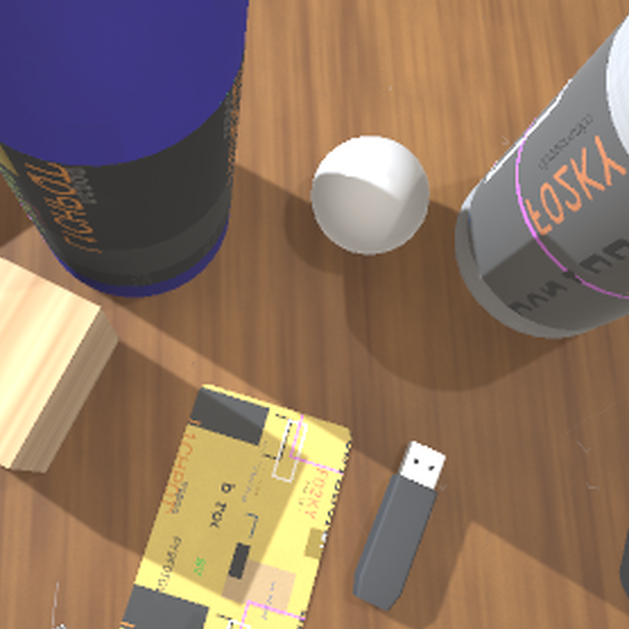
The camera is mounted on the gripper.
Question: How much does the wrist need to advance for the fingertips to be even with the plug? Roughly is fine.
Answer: 5 in.

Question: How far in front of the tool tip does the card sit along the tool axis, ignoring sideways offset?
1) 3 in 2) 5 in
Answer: 2

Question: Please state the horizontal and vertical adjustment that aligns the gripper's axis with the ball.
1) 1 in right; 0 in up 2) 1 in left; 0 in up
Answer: 1

